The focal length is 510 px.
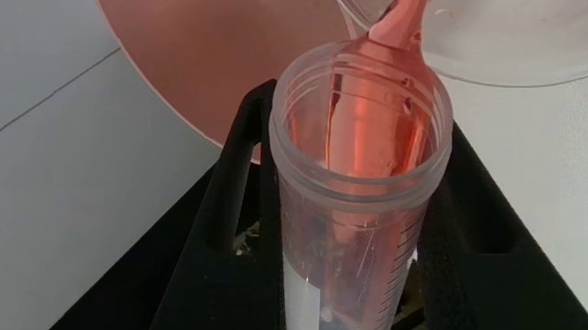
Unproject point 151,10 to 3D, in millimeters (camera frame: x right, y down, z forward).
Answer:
(-74, -81, 258)

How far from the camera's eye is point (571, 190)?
0.829ft

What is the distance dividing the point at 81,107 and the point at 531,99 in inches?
13.81

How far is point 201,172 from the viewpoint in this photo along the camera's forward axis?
32.48 inches

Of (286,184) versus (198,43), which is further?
(198,43)

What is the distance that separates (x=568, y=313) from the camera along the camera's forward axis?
69mm

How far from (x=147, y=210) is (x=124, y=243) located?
5.8 centimetres

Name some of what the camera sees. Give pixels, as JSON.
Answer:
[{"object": "beaker", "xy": [555, 3]}]

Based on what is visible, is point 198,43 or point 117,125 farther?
point 117,125

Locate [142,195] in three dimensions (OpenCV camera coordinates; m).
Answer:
(-0.199, 0.039, 0.674)

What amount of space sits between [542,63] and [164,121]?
45.3 centimetres

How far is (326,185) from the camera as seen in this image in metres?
0.089

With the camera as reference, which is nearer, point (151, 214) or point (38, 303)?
point (38, 303)

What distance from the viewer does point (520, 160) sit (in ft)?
0.851

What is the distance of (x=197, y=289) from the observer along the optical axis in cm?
7.4

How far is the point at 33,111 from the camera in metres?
0.377

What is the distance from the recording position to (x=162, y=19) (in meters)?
0.262
